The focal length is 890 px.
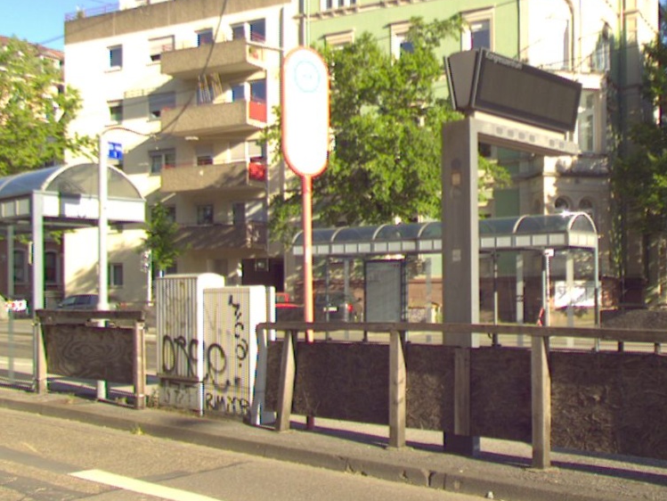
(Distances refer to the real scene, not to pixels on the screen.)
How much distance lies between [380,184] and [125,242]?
1894 centimetres

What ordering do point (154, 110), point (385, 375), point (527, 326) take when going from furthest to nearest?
point (154, 110) → point (385, 375) → point (527, 326)

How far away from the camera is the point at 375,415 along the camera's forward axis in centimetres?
751

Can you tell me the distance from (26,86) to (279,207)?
17.5m

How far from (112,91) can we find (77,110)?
2.20 m

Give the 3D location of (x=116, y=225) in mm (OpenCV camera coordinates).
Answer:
(-3180, -342, 13428)

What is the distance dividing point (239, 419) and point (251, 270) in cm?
3788

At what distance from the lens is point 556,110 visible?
7.87 meters

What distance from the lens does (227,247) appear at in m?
41.2

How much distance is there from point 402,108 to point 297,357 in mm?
25730

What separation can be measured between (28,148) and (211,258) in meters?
12.2

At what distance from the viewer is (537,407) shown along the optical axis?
633 cm

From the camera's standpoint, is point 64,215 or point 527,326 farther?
point 64,215

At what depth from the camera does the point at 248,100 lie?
42.9 m

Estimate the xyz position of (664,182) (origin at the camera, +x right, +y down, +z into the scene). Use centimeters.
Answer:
(1117, -223, 2923)

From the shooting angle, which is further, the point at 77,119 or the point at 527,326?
the point at 77,119

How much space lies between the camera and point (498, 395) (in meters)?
6.71

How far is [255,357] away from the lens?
8.78 metres

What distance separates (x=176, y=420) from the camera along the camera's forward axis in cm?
924

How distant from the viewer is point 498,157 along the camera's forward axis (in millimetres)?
35867

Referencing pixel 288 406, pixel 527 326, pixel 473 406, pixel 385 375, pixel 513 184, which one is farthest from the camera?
pixel 513 184

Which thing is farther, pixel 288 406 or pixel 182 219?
pixel 182 219

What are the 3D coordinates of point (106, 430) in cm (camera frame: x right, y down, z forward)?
(-235, 182, 943)
